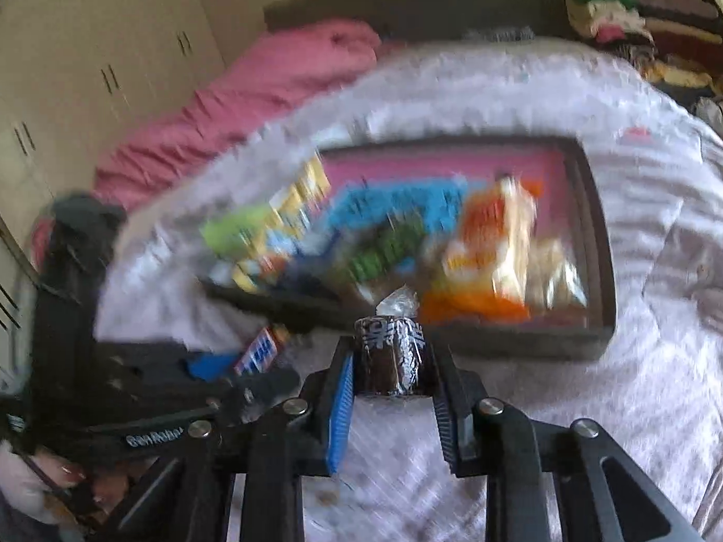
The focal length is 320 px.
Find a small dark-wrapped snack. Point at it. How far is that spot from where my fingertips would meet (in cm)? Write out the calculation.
Where the fingertips would meet: at (396, 351), depth ≈ 12.9 cm
Small dark-wrapped snack: at (390, 357), depth ≈ 10.8 cm
Forward = object depth - fingertip depth = 10.8 - 12.9 = -2.1 cm
Right of the fingertips ≈ -0.2 cm
Down from the fingertips ≈ -0.4 cm
Distance = sqrt(forward^2 + right^2 + down^2) = sqrt((-2.1)^2 + (-0.2)^2 + (-0.4)^2) = 2.1 cm
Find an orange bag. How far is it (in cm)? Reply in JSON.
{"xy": [492, 242], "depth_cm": 14.7}
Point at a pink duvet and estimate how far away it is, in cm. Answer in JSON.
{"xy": [252, 107], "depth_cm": 68.1}
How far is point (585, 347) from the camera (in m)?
0.133
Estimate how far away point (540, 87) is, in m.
0.526
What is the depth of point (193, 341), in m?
0.210
